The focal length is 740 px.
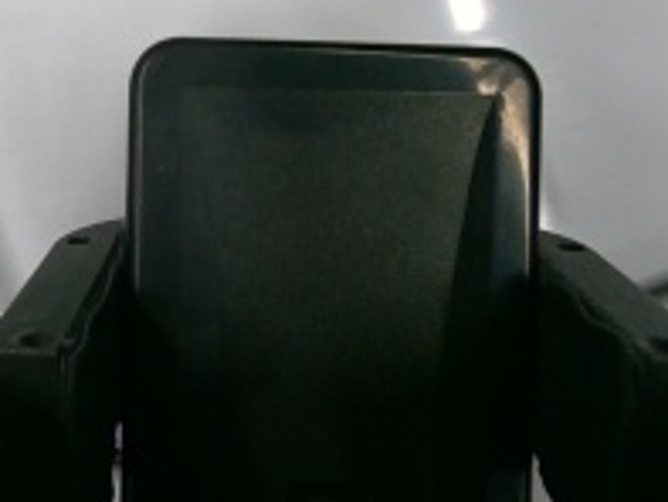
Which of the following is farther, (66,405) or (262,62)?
(262,62)

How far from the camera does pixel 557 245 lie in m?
0.090

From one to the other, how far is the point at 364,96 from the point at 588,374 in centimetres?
3.6

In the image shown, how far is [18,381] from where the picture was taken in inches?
2.34

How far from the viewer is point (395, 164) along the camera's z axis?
8.2cm

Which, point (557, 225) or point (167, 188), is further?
point (557, 225)

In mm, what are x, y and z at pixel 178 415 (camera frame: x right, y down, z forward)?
(-16, 17, 76)

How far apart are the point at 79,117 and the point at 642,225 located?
0.090 metres

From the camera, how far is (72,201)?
10.8cm

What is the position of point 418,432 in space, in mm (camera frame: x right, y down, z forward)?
(9, 19, 80)

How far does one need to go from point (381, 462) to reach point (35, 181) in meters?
0.065

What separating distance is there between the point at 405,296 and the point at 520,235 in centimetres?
1.5

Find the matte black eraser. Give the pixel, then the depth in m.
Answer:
(334, 323), 0.080 m

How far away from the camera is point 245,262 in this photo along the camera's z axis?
79mm

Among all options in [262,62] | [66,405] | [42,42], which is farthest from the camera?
[42,42]

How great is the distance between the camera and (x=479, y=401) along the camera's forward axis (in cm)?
8.1

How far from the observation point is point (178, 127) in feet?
0.262

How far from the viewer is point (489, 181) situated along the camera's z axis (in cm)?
8.4
